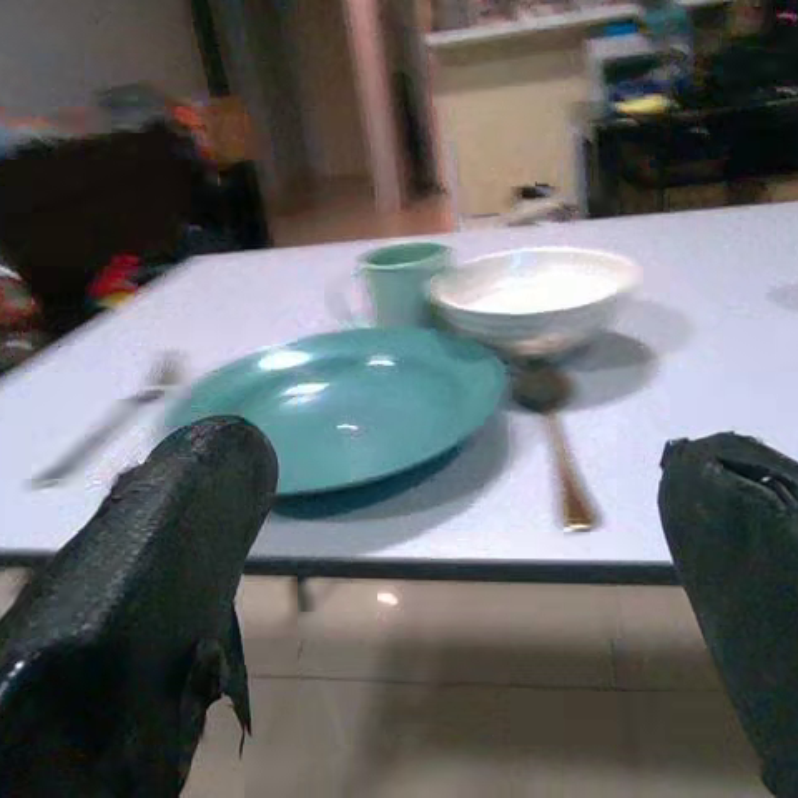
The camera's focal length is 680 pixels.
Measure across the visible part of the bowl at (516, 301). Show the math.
True size ≈ 14.1 cm
Opposite edges: (431, 301), (622, 301)
Size in pixels = 622 − 431 = 191 px
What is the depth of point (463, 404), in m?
0.438
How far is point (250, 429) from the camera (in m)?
0.095
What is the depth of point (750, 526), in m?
0.076
